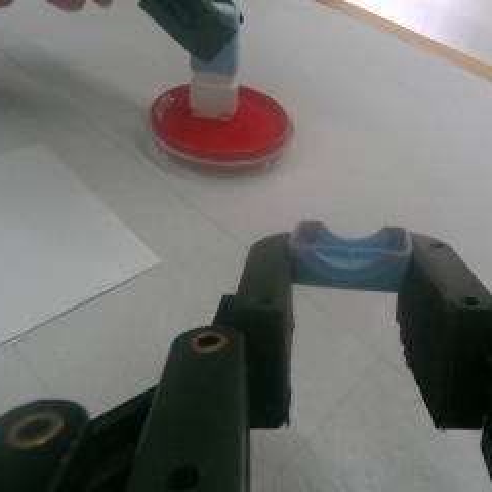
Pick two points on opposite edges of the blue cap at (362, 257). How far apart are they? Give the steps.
Physical size ≈ 2.3 cm
Opposite edges: (289, 253), (409, 260)
Apparent size = sqrt((409 - 289)^2 + (260 - 253)^2) = 120 px
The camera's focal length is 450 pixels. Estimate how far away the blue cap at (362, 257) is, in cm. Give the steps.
Distance = focal length * physical size / apparent size = 450 * 2.3 / 120 = 8.6 cm
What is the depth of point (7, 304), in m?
0.159
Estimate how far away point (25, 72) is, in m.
0.269
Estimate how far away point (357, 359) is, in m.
0.168
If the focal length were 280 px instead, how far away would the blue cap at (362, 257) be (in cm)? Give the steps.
Distance = focal length * physical size / apparent size = 280 * 2.3 / 120 = 5.4 cm
